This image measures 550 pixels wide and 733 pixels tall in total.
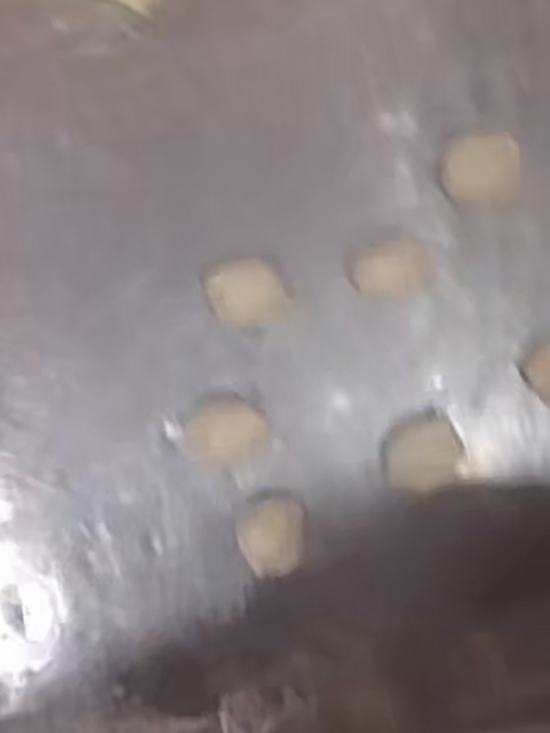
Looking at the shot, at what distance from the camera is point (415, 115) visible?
0.515m

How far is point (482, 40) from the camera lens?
1.693 ft

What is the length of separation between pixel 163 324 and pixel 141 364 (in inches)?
0.78

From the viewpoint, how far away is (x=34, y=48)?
0.505 metres

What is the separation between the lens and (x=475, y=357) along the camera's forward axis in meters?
0.519

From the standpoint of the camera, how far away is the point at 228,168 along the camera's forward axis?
51.5cm

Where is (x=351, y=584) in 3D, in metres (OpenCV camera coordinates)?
(0.035, 0.098, 0.524)

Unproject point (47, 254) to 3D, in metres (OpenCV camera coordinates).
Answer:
(-0.096, -0.047, 0.508)

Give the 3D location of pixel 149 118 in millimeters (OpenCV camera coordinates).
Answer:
(-53, -105, 513)

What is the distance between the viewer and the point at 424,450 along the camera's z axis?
0.522 m

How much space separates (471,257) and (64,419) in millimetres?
191

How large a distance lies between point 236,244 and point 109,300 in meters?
0.060

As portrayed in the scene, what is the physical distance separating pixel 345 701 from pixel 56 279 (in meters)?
0.227

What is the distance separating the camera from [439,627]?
522 millimetres

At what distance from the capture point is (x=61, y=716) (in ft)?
1.705

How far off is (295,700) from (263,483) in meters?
0.100

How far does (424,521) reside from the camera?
1.716 feet

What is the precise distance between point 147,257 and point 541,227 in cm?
17.4
